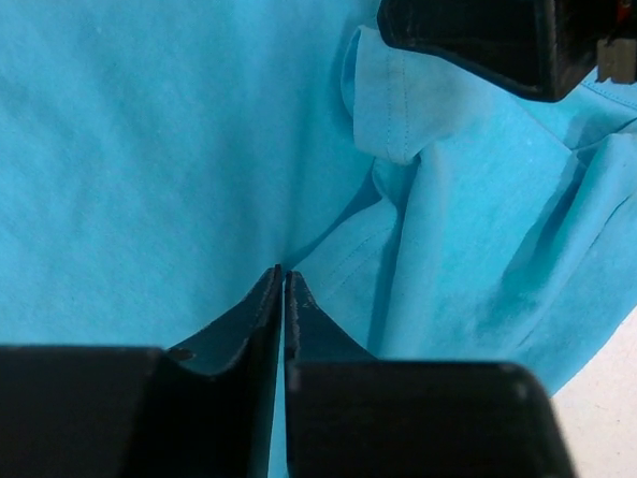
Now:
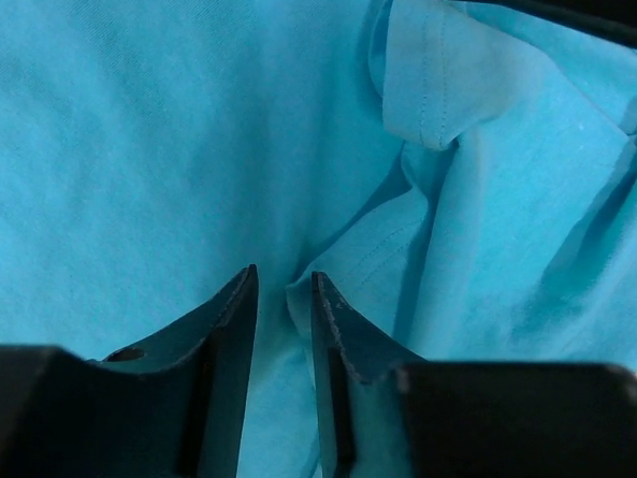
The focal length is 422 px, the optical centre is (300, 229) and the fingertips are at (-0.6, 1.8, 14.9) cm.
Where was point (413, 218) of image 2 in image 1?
[384, 225]
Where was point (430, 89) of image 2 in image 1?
[393, 112]
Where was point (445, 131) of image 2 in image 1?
[408, 148]
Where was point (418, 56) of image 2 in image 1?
[383, 84]
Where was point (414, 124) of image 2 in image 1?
[381, 142]
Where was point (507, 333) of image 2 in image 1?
[472, 328]
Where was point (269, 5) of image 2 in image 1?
[251, 39]
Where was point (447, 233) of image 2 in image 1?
[414, 238]
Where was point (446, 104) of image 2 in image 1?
[408, 125]
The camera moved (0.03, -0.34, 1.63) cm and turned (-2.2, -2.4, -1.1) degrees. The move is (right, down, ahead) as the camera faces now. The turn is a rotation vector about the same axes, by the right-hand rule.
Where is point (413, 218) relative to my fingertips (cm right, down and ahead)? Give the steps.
In image 1: (384, 225)
Lens distortion: small
Without the rotation = (384, 225) rotated by (2.2, 2.4, 1.1) degrees = (403, 210)
Disparity in x = 403 - 413 = -10 px
Pixels from centre = 403 - 300 = 103 px
Depth = (focal length × move right - pixels from centre × move ahead) / disparity = (422 × 0.03 - 103 × 1.63) / (-10) = (12.66 - 167.89) / (-10) = -155.23 / (-10) = 15.5 cm
Right of the camera = (x - centre x) × depth / focal length = (413 - 300) × 15.5 / 422 = 4.2 cm
Down from the camera = (y - centre y) × depth / focal length = (218 - 229) × 15.5 / 422 = -0.4 cm
From the fingertips = (right, down, depth) - fingertips = (4.2, -0.4, 15.5) - (-0.6, 1.8, 14.9) = (4.8, -2.2, 0.6) cm
Between the fingers? no
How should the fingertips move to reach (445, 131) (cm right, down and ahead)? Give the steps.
In image 1: (408, 148)
Lens distortion: small
Without the rotation = (408, 148) rotated by (2.2, 2.4, 1.1) degrees = (430, 132)
Disparity in x = 430 - 445 = -15 px
Pixels from centre = 430 - 300 = 130 px
Depth = (focal length × move right - pixels from centre × move ahead) / disparity = (422 × 0.03 - 130 × 1.63) / (-15) = (12.66 - 211.9) / (-15) = -199.24 / (-15) = 13.3 cm
Right of the camera = (x - centre x) × depth / focal length = (445 - 300) × 13.3 / 422 = 4.6 cm
Down from the camera = (y - centre y) × depth / focal length = (131 - 229) × 13.3 / 422 = -3.1 cm
From the fingertips = (right, down, depth) - fingertips = (4.6, -3.1, 13.3) - (-0.6, 1.8, 14.9) = (5.2, -4.9, -1.6) cm
Between the fingers? no
